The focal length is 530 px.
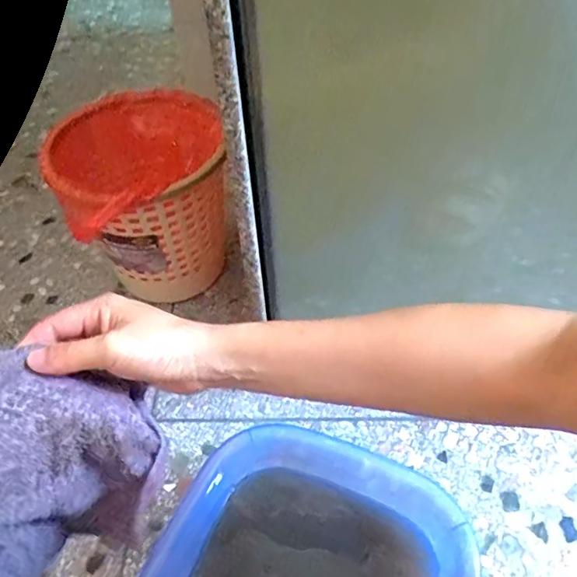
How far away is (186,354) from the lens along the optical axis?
13.87 inches

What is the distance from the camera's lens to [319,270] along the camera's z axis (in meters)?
0.90

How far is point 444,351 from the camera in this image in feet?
1.05

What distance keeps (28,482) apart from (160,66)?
1.26m

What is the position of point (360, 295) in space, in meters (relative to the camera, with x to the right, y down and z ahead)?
(0.126, 0.013, 0.925)

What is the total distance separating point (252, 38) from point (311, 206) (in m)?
0.52

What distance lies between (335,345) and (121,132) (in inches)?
22.40

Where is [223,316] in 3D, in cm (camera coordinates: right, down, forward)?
(-10.1, 4.3, 81.9)

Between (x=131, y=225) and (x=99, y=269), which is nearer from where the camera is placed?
(x=131, y=225)

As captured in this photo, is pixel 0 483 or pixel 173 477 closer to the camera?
pixel 0 483

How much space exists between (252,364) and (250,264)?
0.624 ft

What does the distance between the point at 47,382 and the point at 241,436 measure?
0.870ft

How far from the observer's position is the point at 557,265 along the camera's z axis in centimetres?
86.5

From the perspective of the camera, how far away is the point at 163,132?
0.79 m

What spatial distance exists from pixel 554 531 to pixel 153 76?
1.28 metres

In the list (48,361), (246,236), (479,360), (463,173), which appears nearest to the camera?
(479,360)

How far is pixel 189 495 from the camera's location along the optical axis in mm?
568

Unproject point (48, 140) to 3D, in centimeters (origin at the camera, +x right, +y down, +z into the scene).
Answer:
(-31.4, -19.4, 69.1)

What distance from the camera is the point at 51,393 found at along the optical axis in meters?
0.35

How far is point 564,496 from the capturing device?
63.8 cm

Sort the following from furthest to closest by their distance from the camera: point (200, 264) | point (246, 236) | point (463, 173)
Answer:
point (463, 173) → point (200, 264) → point (246, 236)

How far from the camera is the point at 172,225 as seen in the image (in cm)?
69.2

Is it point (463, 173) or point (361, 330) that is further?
point (463, 173)
